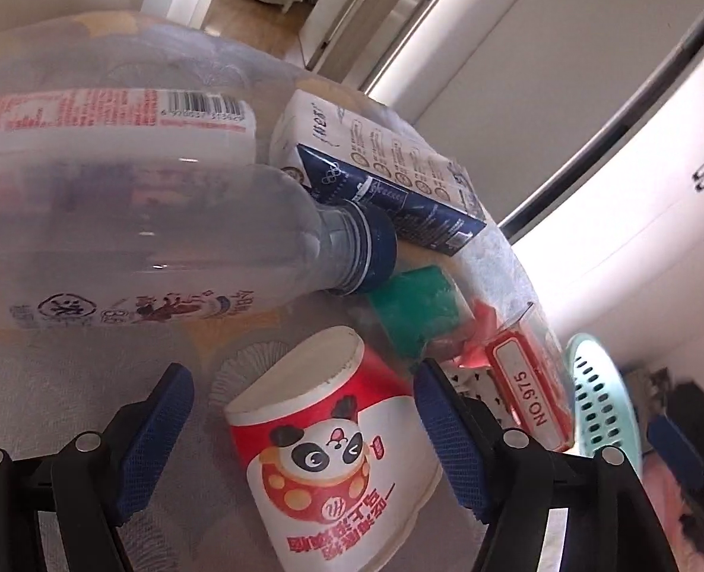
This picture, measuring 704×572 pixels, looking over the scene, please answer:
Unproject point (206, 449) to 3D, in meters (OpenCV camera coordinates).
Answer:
(-0.047, 0.056, 0.106)

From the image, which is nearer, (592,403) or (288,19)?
(592,403)

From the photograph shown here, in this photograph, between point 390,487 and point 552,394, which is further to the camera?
point 552,394

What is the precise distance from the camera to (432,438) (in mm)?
101

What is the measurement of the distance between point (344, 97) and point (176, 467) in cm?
28.5

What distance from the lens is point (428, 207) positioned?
0.641ft

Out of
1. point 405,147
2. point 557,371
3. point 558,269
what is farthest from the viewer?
point 558,269

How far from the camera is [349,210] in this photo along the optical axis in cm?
14.0

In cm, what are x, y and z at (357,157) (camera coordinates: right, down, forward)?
(0.4, -6.6, 18.0)

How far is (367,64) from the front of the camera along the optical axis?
3.373 feet

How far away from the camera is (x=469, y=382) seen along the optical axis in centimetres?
15.0

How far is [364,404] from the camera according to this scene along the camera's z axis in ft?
0.323

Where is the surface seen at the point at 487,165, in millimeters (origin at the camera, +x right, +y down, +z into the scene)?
(321, -275, 780)

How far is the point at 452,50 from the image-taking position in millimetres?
882

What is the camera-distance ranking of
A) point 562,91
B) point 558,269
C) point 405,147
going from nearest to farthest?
point 405,147 → point 562,91 → point 558,269

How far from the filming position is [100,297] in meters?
0.080

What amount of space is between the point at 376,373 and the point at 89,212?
9.8 centimetres

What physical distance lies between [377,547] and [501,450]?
0.171 feet

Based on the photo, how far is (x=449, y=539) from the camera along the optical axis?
13.8 cm

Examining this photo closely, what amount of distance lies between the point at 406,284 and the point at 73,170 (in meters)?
0.145

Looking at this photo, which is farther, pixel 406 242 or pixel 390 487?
pixel 406 242

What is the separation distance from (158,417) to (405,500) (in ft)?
0.262

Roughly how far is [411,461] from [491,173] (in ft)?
2.560
